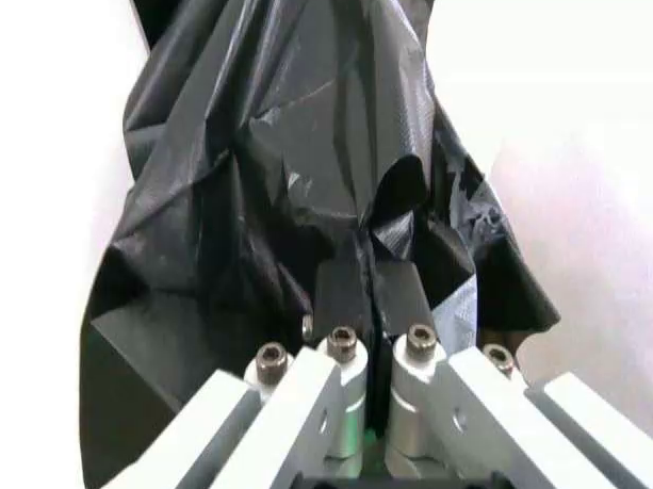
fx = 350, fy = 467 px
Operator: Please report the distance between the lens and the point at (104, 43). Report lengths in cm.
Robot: 20.9 cm
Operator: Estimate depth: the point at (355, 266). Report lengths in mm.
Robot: 119 mm
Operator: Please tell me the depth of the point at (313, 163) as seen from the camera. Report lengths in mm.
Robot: 142 mm
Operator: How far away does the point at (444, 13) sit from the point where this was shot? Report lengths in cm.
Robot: 36.5 cm
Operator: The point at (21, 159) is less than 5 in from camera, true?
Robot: no
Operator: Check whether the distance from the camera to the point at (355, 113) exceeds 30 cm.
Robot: no
